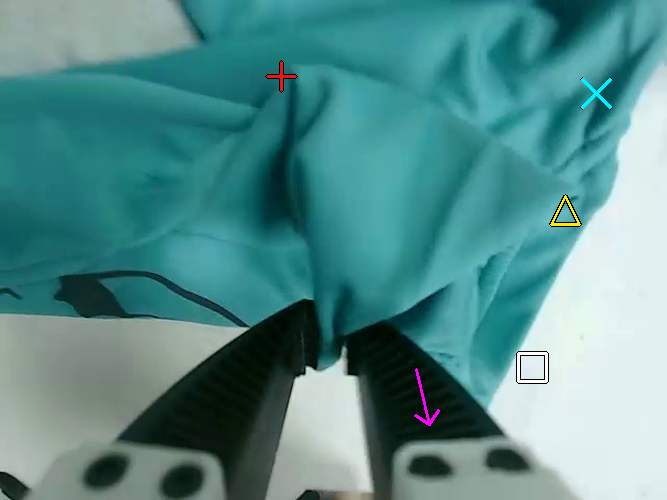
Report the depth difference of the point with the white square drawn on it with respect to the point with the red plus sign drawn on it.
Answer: 6.0 centimeters.
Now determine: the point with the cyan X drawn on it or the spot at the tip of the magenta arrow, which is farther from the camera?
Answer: The point with the cyan X drawn on it.
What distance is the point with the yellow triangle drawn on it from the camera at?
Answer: 16.5 centimeters.
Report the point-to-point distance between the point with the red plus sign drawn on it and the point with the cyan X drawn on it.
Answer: 9.8 centimeters.
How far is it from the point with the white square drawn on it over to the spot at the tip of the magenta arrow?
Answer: 13.7 centimeters.
